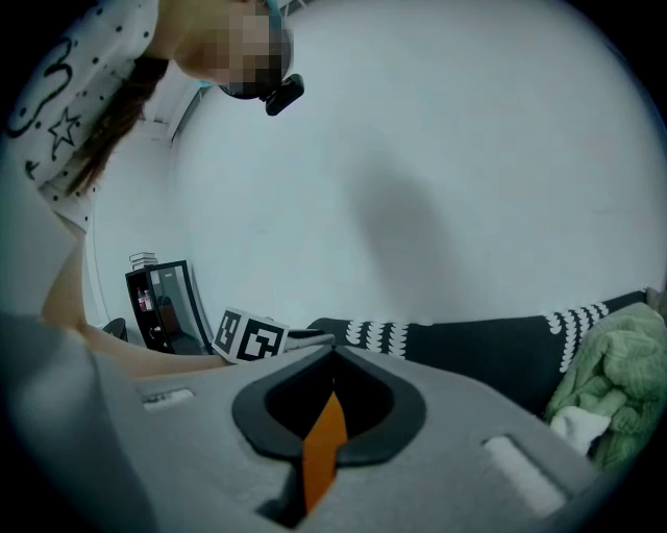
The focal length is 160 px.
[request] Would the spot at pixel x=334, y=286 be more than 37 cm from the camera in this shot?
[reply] Yes
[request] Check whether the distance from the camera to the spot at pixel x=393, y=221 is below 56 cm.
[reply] Yes
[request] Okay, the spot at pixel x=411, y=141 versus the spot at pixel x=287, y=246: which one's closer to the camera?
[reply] The spot at pixel x=411, y=141, I think.
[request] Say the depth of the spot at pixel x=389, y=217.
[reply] It's 39 cm away.
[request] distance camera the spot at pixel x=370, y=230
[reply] Depth: 42 cm.
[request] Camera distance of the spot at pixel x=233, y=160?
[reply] The spot at pixel x=233, y=160 sits about 63 cm away.
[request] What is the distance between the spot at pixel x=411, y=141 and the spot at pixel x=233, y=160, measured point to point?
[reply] approx 80 cm
